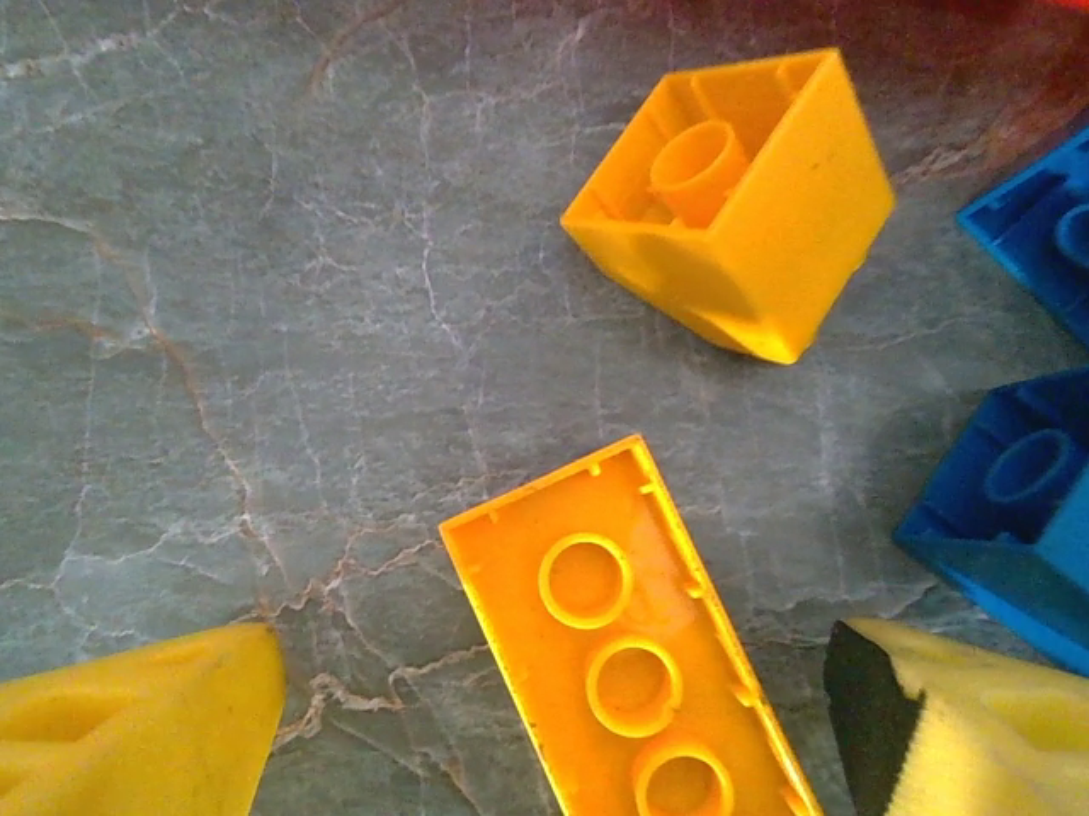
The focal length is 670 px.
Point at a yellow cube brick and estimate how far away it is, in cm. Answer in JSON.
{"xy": [735, 203], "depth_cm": 8.2}
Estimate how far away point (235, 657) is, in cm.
8.5
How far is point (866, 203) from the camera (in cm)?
9.7
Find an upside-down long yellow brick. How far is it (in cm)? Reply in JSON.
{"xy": [630, 646], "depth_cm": 9.2}
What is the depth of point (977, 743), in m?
0.061
